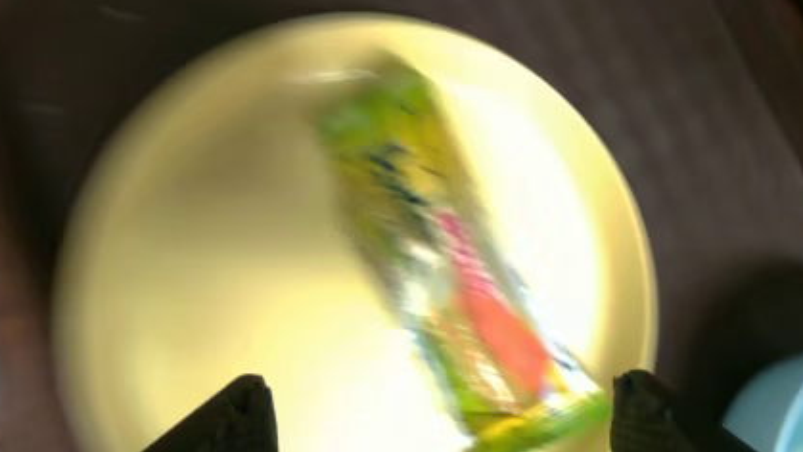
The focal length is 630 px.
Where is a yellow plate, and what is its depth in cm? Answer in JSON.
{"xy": [215, 290], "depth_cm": 20.3}
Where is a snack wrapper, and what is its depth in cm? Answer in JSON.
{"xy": [522, 395], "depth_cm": 20.9}
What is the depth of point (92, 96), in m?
0.209
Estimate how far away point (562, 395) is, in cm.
21.5
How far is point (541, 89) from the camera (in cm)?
22.4
